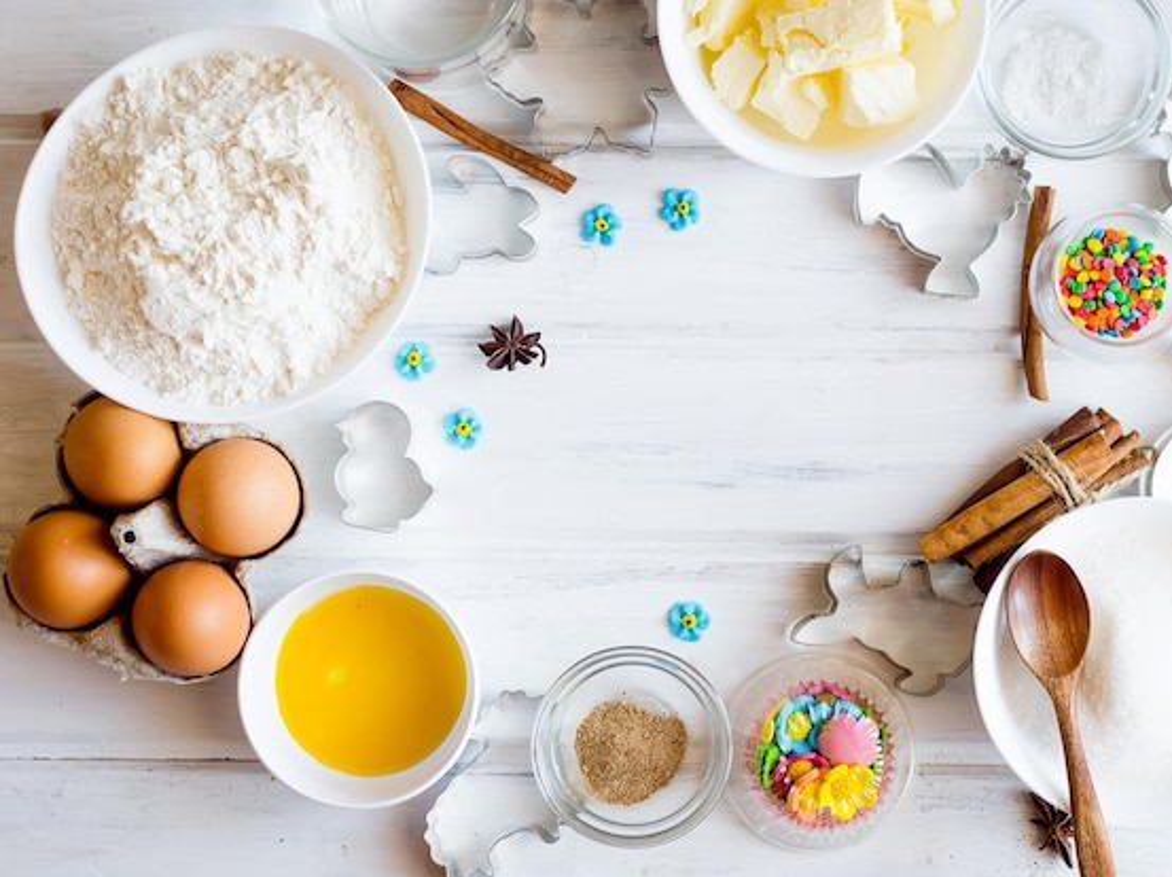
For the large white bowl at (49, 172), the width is 6 in.
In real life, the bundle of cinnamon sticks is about 4 in long.
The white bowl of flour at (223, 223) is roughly 6 in across.
